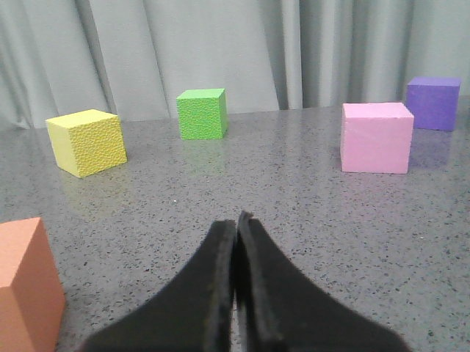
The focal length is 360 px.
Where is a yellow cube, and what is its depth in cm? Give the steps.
Position in the image: (85, 141)
Endpoints: (52, 151), (122, 135)
Size in the image = √((122 − 52)² + (151 − 135)²) = 72 px
Actual size ≈ 8.7 cm
Distance from the camera = focal length × actual size / size in the image = 360 × 8.7 / 72 = 43.5 cm
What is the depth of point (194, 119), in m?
0.503
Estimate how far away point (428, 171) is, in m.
0.369
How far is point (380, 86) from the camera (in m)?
0.645
